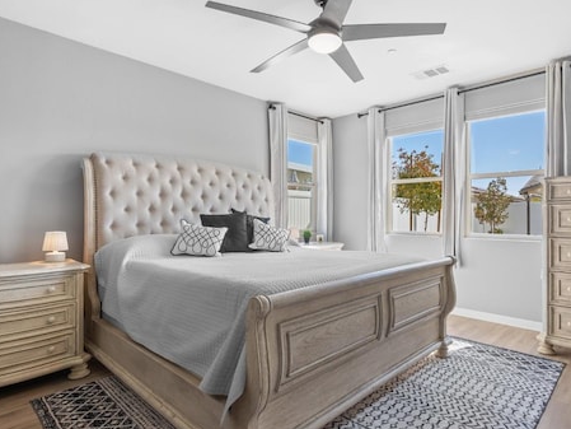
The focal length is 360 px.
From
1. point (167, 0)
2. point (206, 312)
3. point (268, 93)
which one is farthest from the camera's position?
point (268, 93)

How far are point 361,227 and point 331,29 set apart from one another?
3449 mm

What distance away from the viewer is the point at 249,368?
152cm

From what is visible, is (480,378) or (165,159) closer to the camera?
(480,378)

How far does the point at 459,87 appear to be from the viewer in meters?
4.17

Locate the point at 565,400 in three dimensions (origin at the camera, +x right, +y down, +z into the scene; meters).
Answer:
(1.84, 1.22, 2.21)

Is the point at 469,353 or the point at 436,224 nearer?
the point at 469,353

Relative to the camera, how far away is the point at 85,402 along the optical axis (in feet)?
7.96

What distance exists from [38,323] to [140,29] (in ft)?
7.83

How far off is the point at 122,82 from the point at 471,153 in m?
3.92

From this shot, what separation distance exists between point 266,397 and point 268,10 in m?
2.63

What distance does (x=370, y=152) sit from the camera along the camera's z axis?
510 cm

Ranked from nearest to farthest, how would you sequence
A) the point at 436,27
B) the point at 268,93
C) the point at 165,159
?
the point at 436,27 < the point at 165,159 < the point at 268,93

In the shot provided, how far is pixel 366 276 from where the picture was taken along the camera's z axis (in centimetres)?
205

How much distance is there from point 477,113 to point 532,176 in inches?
37.2

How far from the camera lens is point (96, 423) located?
2.17 meters

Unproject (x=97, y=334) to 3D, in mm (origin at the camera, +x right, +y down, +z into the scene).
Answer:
(-1465, 942, 2989)

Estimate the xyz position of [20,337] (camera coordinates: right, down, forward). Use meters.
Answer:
(-1.76, 0.83, 2.60)

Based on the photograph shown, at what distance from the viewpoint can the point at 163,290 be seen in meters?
2.20

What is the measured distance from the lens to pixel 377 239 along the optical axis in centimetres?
504

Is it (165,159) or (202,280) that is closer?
(202,280)

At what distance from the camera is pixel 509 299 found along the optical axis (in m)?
3.83

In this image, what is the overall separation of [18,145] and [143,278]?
1.65 m
